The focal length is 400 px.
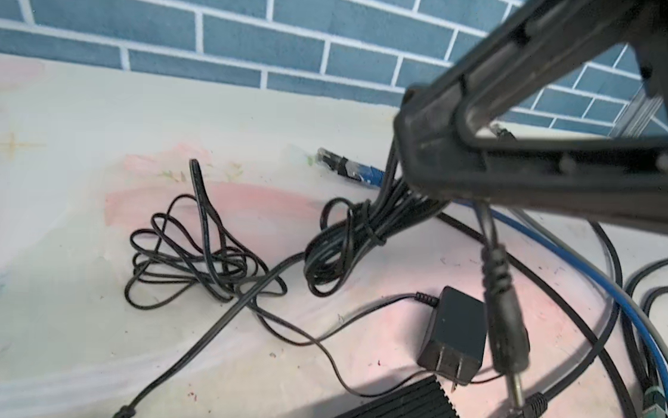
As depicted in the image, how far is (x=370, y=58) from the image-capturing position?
510 mm

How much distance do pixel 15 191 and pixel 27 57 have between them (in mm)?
199

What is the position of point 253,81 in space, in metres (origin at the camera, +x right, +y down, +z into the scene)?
(-0.082, -0.125, 0.494)

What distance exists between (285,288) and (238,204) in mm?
84

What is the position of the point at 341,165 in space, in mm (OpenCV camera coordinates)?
(9, -33, 371)

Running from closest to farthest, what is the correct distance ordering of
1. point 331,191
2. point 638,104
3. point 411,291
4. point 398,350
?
point 398,350
point 411,291
point 331,191
point 638,104

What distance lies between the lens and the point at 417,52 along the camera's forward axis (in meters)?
0.517

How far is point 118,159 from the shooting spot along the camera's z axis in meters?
0.330

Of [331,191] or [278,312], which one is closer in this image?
[278,312]

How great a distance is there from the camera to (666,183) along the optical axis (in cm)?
5.7

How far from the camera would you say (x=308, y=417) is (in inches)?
7.93

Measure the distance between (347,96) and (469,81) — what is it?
1.518 ft

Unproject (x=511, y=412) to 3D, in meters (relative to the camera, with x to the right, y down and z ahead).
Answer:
(0.105, 0.113, 0.210)

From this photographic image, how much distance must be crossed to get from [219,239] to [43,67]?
0.732ft

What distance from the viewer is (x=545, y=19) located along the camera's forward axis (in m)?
0.075

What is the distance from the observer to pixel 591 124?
0.678 meters

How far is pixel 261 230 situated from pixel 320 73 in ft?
0.858

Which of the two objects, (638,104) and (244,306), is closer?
(244,306)

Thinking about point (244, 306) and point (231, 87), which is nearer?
point (244, 306)

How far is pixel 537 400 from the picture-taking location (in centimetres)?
21.4

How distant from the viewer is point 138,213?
293mm

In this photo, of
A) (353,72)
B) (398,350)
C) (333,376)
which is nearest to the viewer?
(333,376)

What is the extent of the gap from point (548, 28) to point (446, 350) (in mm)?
184
